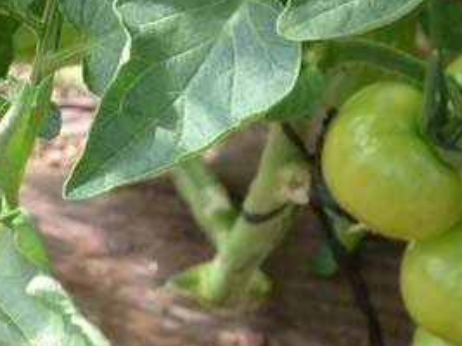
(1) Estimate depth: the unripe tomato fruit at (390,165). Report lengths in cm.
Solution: approximately 89.8 cm
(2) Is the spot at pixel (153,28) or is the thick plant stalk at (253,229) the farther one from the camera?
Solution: the thick plant stalk at (253,229)
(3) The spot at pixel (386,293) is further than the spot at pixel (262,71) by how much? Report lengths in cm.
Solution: approximately 39.0 cm
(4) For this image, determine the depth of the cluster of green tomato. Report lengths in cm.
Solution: approximately 93.8 cm
